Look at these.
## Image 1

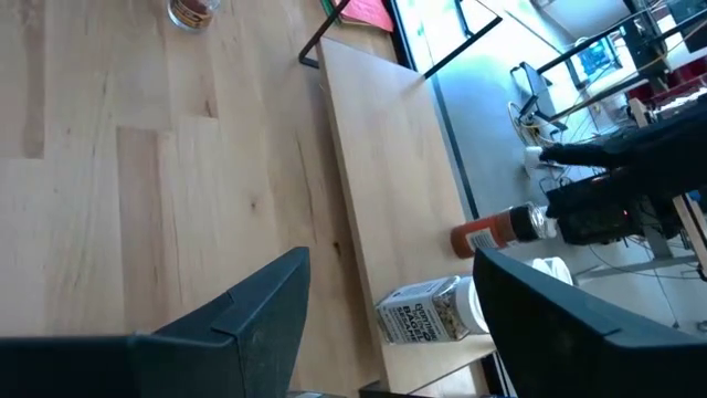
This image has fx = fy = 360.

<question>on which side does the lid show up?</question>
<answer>Right</answer>
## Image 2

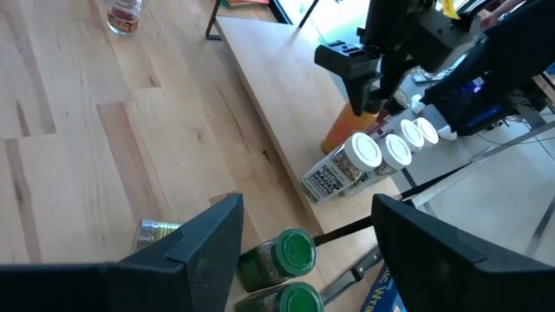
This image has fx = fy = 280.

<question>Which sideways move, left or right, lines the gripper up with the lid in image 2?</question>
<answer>Right</answer>
